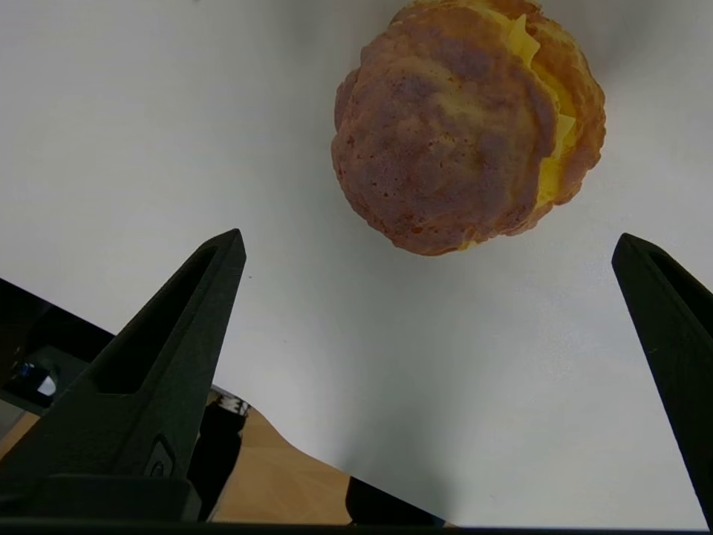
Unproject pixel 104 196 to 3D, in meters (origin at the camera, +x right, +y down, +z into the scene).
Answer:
(-0.113, -0.032, 0.223)

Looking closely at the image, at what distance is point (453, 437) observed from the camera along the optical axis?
272 millimetres

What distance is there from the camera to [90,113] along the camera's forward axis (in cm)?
19.8

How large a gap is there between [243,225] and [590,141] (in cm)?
14.4

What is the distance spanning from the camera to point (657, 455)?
246 mm

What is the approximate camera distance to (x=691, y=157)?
0.512ft

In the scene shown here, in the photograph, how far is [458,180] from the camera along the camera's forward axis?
0.117m

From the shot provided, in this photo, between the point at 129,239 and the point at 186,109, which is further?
the point at 129,239

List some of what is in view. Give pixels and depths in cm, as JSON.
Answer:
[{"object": "puff", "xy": [467, 122], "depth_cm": 11.0}]

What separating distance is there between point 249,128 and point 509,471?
238 mm

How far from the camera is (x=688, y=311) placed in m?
0.085

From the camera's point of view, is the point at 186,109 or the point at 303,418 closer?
the point at 186,109

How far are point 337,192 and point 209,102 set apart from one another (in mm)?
58

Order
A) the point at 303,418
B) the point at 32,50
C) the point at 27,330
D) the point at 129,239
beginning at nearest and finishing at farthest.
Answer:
the point at 32,50 < the point at 129,239 < the point at 303,418 < the point at 27,330

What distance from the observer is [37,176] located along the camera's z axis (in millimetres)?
224

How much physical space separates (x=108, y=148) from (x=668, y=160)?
216 mm

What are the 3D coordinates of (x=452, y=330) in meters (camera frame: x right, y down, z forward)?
(0.045, 0.030, 0.225)

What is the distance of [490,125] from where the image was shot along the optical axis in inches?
4.35
